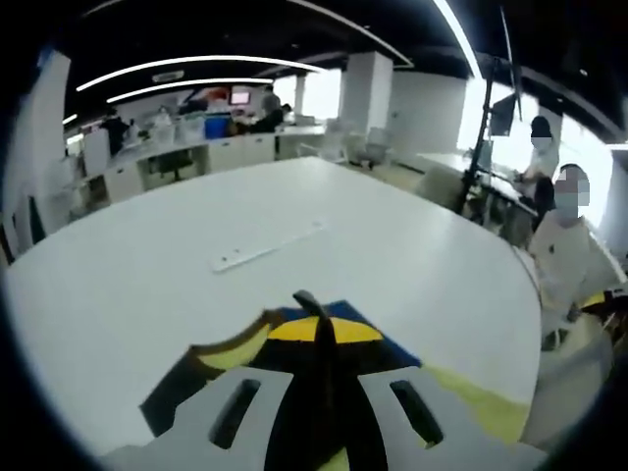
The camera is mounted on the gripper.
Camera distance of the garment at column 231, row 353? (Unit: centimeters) 20.5 centimeters.
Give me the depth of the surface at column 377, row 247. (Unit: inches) 17.2 inches.
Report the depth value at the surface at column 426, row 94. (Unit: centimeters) 352.3 centimeters.
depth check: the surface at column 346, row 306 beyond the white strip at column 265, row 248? No.
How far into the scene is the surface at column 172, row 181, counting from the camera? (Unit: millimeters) 2334 millimeters.
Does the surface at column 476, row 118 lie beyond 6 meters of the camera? No.
